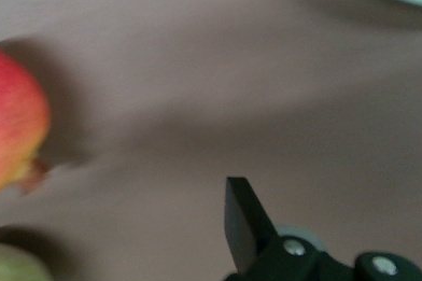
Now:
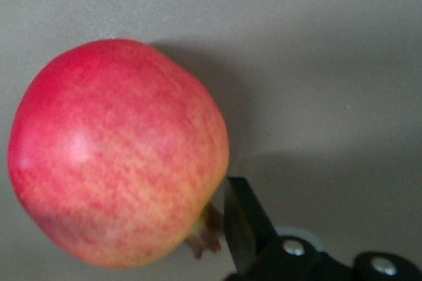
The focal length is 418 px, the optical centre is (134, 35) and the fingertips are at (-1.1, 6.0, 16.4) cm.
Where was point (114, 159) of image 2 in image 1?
out of view
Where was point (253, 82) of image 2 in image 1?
[77, 70]
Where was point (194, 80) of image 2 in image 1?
[22, 72]
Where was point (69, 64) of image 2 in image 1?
out of view
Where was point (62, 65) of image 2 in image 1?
out of view
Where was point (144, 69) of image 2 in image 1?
out of view
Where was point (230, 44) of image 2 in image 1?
[61, 42]
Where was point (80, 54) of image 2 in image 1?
out of view
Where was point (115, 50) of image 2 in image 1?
out of view
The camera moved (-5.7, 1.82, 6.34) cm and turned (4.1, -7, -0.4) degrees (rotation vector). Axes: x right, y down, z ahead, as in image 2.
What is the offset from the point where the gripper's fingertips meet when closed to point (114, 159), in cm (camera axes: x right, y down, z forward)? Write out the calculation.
In image 1: out of view, so can't triangulate
Estimated depth: about 13.2 cm
Right of the camera = (x - centre x) * depth / focal length = (114 - 134) * 13.2 / 418 = -0.6 cm
Down from the camera = (y - centre y) * depth / focal length = (159 - 35) * 13.2 / 418 = 3.9 cm
From the fingertips = (right, down, depth) - fingertips = (-0.6, 3.9, 13.2) - (-1.1, 6.0, 16.4) = (0.5, -2.1, -3.2) cm
Between the fingers? no
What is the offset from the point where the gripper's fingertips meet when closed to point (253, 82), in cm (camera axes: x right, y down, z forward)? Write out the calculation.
In image 1: (77, 70)
Lens distortion: small
Corrected for the turn = (77, 70) rotated by (-4.1, 7, 0.4) degrees = (128, 100)
Shift in x = 128 - 253 = -125 px
Pixels from centre = 128 - 134 = -6 px
Depth = (focal length * move right - pixels from centre * move ahead) / shift = (418 * (-5.7) - (-6) * 6.34) / (-125) = (-2382.6 - (-38.04)) / (-125) = -2344.56 / (-125) = 18.8 cm
Right of the camera = (x - centre x) * depth / focal length = (253 - 134) * 18.8 / 418 = 5.4 cm
Down from the camera = (y - centre y) * depth / focal length = (82 - 35) * 18.8 / 418 = 2.1 cm
From the fingertips = (right, down, depth) - fingertips = (5.4, 2.1, 18.8) - (-1.1, 6.0, 16.4) = (6.5, -3.9, 2.4) cm
Between the fingers? no
